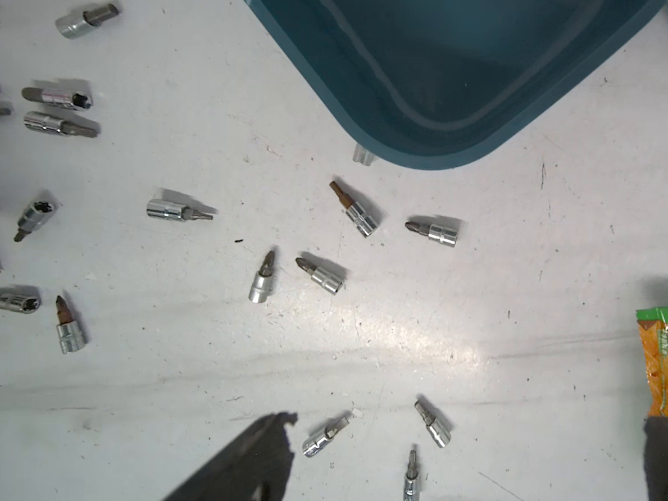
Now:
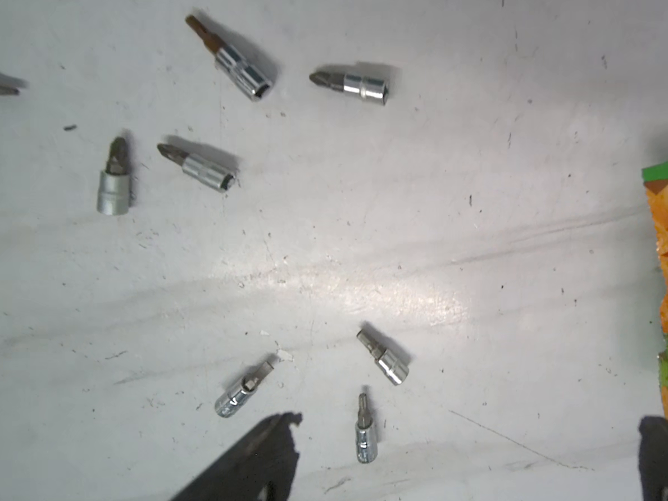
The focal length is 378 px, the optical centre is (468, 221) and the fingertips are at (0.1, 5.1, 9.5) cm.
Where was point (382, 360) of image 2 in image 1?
[432, 426]
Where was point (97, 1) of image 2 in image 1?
[273, 166]
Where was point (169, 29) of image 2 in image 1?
[316, 186]
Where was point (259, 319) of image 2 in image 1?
[343, 383]
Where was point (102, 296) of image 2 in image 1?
[234, 354]
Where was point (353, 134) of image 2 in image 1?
[429, 261]
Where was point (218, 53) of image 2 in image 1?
[349, 208]
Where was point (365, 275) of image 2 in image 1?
[425, 360]
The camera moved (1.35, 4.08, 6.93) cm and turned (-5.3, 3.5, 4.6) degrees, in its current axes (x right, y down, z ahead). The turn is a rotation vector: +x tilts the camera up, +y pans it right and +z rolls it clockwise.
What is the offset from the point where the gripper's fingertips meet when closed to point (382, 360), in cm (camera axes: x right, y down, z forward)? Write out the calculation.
In image 1: (432, 426)
Lens distortion: small
Corrected for the turn = (432, 426) rotated by (5.3, -3.5, -4.6) degrees = (425, 387)
Parallax in x = 425 - 382 = 43 px
Pixels from centre = 425 - 468 = -43 px
Depth = (focal length * move right - pixels from centre * move ahead) / parallax = (378 * 1.35 - (-43) * 6.93) / 43 = (510.3 - (-297.99)) / 43 = 808.29 / 43 = 18.8 cm
Right of the camera ≈ -4.3 cm
Down from the camera ≈ 6.4 cm
From the fingertips = (right, down, depth) - fingertips = (-4.3, 6.4, 18.8) - (0.1, 5.1, 9.5) = (-4.4, 1.3, 9.3) cm
Would the fingertips close on that exact spot? no
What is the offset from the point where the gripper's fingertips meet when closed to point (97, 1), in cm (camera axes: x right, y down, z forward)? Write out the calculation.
In image 1: (273, 166)
Lens distortion: small
Corrected for the turn = (273, 166) rotated by (5.3, -3.5, -4.6) degrees = (234, 145)
Parallax in y = 145 - 1 = 144 px
Pixels from centre = 145 - 221 = -76 px
Depth = (focal length * move down - pixels from centre * move ahead) / parallax = (378 * 4.08 - (-76) * 6.93) / 144 = (1542.24 - (-526.68)) / 144 = 2068.92 / 144 = 14.4 cm
Right of the camera ≈ -14.2 cm
Down from the camera ≈ -7.9 cm
From the fingertips = (right, down, depth) - fingertips = (-14.2, -7.9, 14.4) - (0.1, 5.1, 9.5) = (-14.3, -13.0, 4.9) cm
Would the fingertips close on that exact spot? no
